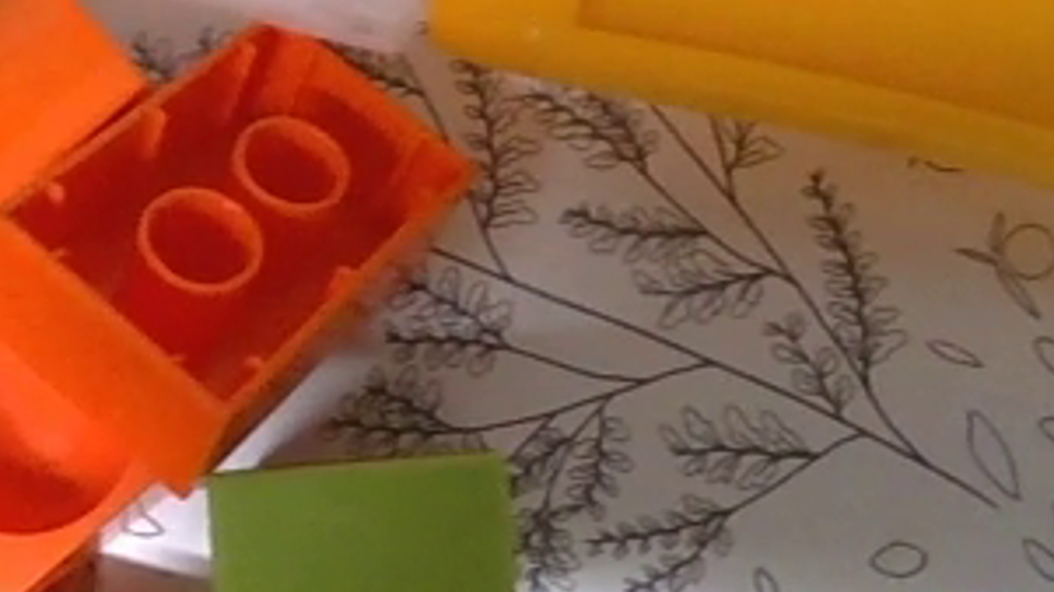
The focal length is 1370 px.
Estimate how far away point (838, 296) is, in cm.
17.0
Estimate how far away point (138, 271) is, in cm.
14.1
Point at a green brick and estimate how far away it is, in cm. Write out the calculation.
Pixel: (341, 558)
Endpoints: (214, 585), (514, 567)
Size in the image = sqrt((514 - 214)**2 + (585 - 567)**2) = 301 px
Physical size ~ 3.1 cm
Distance = focal length * physical size / size in the image = 1370 * 3.1 / 301 = 14.1 cm
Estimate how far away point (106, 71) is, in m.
0.15
